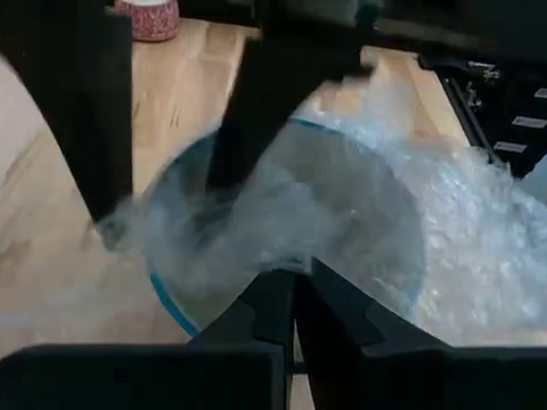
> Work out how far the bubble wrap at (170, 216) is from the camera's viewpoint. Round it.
12 centimetres
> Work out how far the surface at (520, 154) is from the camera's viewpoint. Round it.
46 centimetres
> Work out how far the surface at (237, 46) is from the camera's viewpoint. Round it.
34 centimetres
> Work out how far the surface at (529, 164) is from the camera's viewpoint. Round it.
47 centimetres
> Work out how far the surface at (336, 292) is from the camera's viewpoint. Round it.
8 centimetres
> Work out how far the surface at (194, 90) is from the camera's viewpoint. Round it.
29 centimetres
